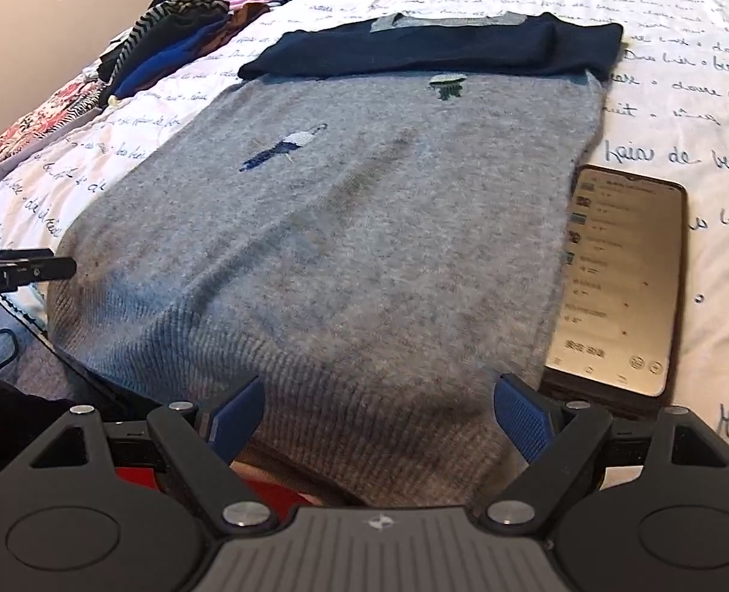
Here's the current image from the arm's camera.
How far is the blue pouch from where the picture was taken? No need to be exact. Can't see any blue pouch
Point to a phone, then give the depth in millimetres. <620, 282>, 193 millimetres
